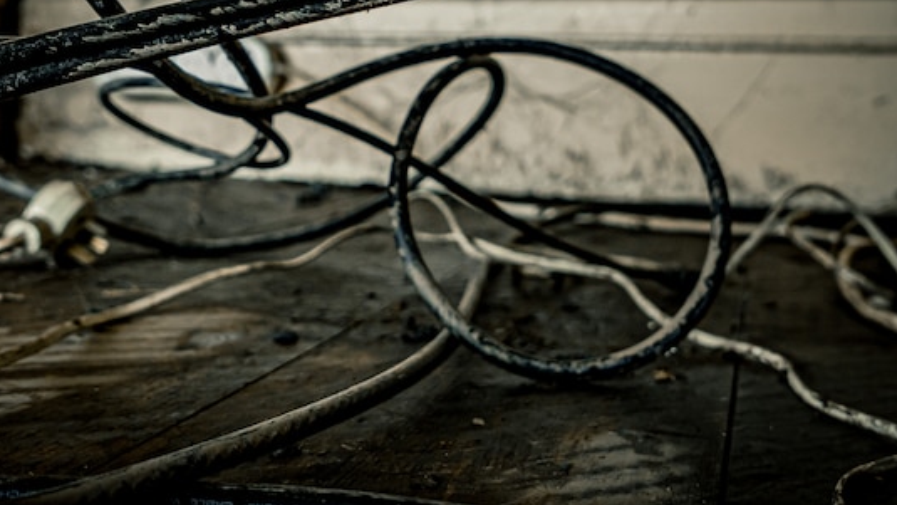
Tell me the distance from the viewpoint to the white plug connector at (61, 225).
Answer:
16.3 inches.
